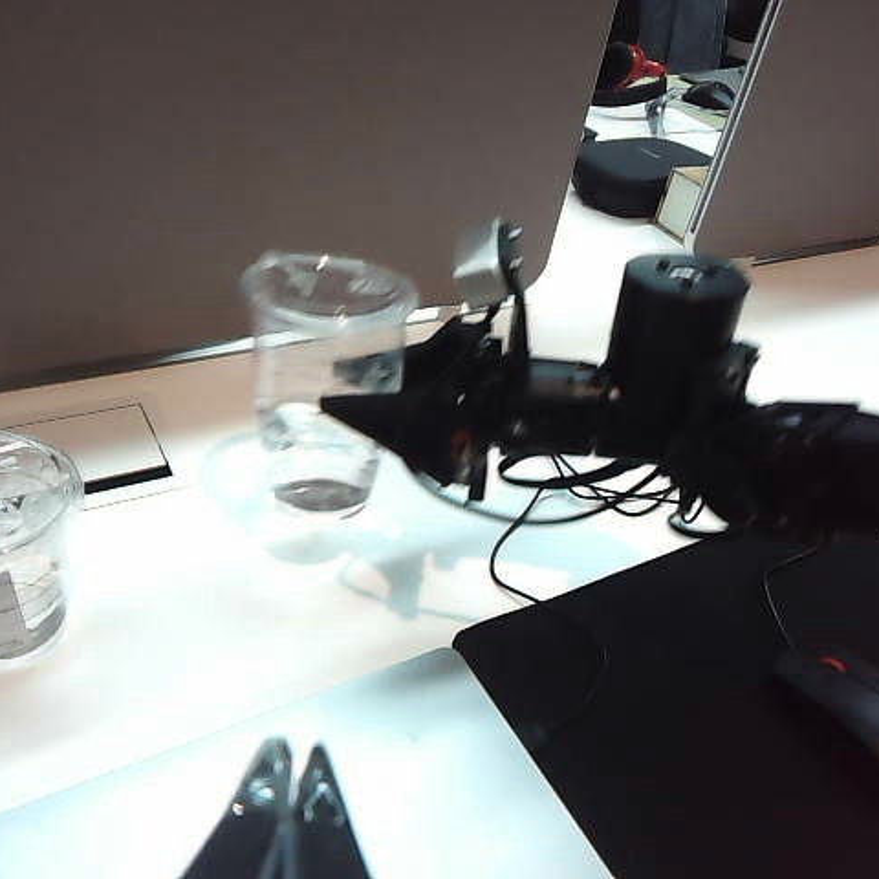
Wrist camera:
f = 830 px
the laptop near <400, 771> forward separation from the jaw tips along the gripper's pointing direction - 8.8 in
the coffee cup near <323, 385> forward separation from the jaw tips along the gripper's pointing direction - 13.7 in
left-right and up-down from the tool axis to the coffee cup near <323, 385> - 1.0 in left and 4.5 in down
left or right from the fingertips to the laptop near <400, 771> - Right
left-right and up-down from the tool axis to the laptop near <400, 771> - 0.7 in right and 10.7 in down
